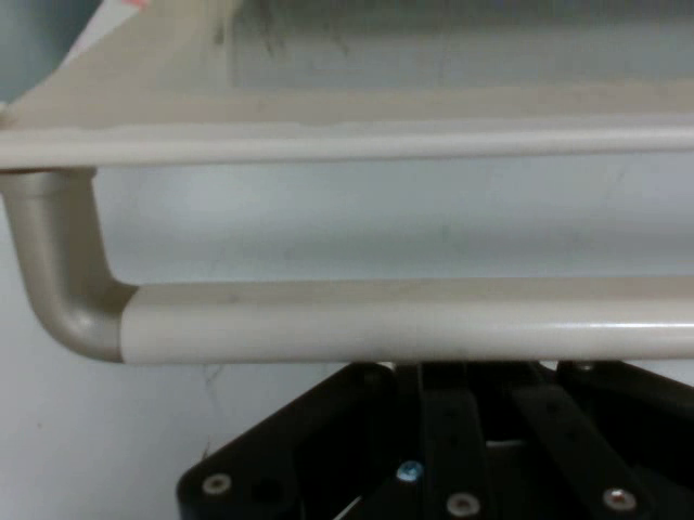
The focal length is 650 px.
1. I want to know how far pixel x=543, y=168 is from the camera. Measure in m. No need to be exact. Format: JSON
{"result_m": 0.33}
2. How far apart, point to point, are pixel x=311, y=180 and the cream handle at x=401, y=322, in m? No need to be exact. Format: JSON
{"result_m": 0.22}
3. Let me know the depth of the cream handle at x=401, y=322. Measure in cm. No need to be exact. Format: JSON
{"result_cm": 13}
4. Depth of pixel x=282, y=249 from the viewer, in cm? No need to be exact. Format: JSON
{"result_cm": 33}
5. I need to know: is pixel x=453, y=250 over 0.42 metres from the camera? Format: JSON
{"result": false}
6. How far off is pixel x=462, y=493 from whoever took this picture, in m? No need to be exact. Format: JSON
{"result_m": 0.09}
